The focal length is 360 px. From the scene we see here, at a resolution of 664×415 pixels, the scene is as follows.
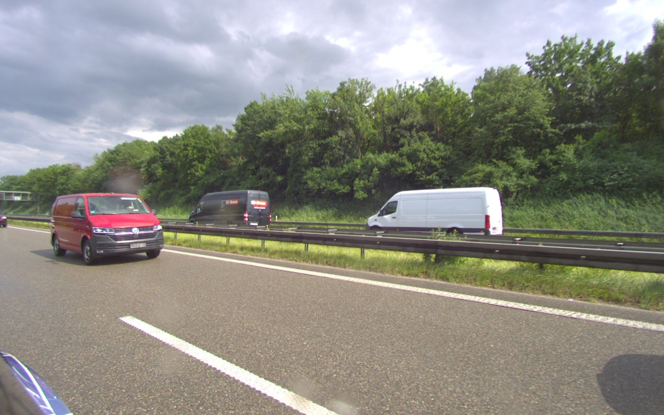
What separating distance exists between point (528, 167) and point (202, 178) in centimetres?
5216

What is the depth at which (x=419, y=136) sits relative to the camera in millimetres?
42610

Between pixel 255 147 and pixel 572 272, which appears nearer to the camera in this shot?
pixel 572 272

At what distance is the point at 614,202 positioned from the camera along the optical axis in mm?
25772

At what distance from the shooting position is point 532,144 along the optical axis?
34.4 meters

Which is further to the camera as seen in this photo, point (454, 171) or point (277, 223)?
point (454, 171)

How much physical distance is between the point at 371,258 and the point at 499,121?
29570 mm

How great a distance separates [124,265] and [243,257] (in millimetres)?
3172

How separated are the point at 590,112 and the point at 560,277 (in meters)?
33.9

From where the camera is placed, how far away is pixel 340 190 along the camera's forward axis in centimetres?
4283

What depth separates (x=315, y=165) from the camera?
49686 mm

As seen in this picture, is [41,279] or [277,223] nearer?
[41,279]

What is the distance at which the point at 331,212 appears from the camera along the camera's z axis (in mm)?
42752

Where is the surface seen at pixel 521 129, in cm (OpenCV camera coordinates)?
(2056, -831, 3995)

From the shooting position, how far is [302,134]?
48.5 metres

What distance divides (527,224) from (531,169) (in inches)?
804

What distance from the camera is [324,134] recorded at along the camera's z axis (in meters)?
51.5

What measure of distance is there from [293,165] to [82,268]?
130 ft

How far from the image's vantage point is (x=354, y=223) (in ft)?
127

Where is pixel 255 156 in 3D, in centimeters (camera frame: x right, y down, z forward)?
(-1276, -833, 6038)

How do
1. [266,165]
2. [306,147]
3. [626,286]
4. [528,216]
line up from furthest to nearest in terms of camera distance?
[266,165], [306,147], [528,216], [626,286]

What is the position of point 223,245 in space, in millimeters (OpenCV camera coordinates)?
(-3974, 1346, 13284)

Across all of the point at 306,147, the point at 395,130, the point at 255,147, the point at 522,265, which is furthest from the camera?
the point at 255,147
